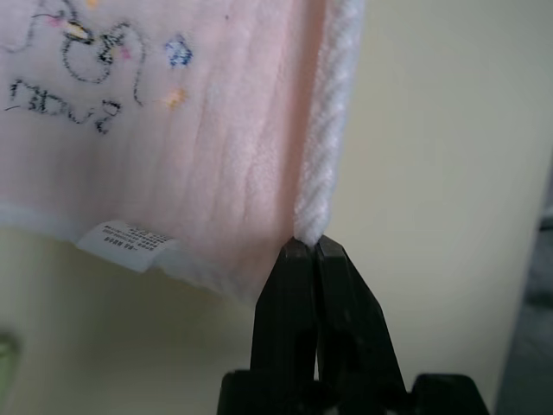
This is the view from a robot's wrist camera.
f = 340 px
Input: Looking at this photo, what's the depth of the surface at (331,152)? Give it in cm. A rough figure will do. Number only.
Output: 15
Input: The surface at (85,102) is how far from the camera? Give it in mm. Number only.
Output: 164
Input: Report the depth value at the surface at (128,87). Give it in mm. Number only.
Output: 165
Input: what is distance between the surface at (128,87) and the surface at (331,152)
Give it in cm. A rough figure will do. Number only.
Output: 10
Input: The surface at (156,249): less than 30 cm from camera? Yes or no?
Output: yes
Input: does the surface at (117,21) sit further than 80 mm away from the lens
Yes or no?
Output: yes
